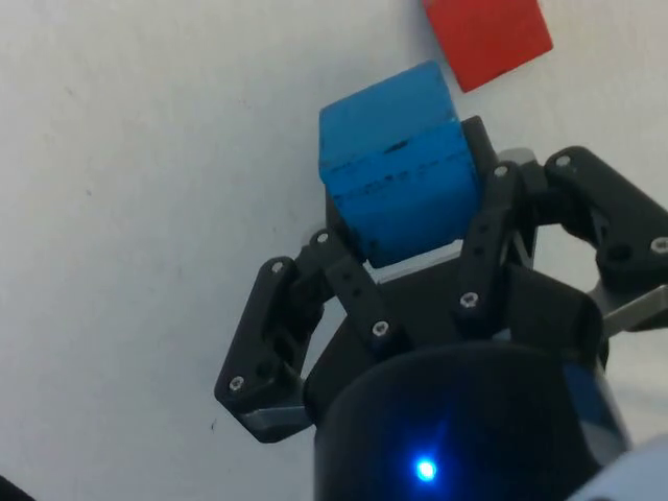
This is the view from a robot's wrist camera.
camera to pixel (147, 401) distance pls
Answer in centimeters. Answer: 55.6
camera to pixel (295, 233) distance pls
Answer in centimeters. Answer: 44.4
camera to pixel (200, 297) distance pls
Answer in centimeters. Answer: 48.2
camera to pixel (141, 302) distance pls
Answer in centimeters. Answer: 48.5
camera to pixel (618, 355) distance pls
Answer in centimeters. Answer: 51.6
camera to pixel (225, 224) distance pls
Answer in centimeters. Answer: 44.1
